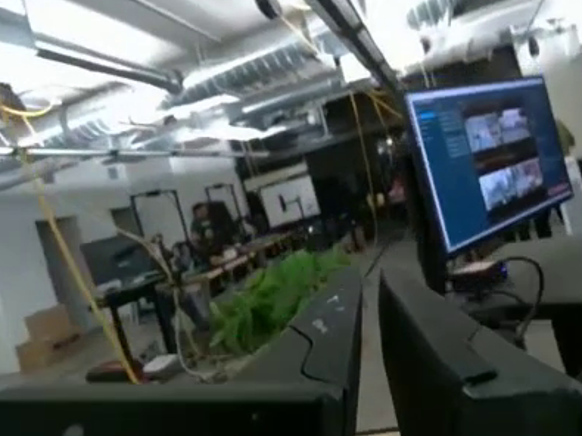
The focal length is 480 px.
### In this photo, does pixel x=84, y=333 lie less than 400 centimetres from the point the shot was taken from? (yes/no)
no

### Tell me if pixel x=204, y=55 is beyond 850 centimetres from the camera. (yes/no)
no

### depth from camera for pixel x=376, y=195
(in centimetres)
622.3

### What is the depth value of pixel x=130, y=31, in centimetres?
464.8

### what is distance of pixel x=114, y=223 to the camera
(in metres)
5.966

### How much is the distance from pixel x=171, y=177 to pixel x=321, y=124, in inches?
81.6

